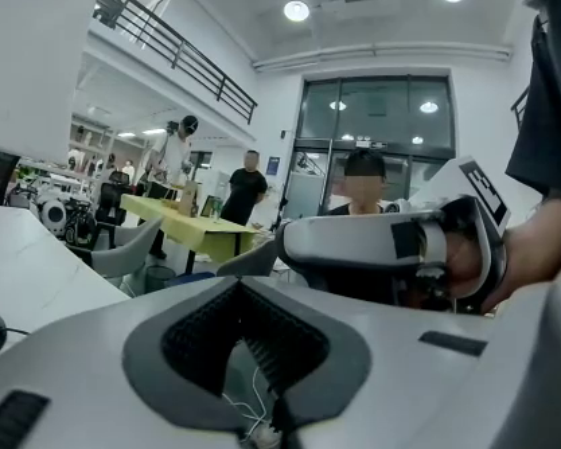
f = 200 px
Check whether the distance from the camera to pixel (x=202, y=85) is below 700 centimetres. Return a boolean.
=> True
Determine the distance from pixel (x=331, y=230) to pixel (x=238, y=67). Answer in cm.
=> 545.9
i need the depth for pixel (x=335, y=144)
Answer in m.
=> 4.310
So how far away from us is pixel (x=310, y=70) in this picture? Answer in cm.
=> 415.9
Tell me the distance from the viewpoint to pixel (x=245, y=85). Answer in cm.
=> 428.7
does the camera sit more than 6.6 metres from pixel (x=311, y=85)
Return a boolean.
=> False
